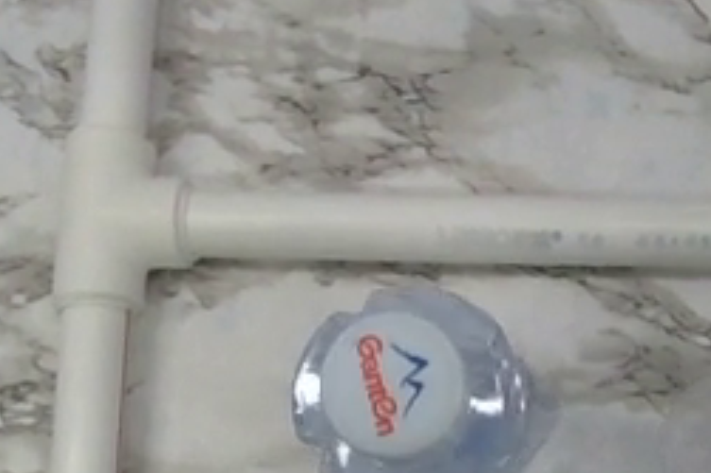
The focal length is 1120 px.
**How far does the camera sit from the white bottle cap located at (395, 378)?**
Approx. 23.2 cm.

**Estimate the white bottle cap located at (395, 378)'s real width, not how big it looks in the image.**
Approx. 3.0 cm.

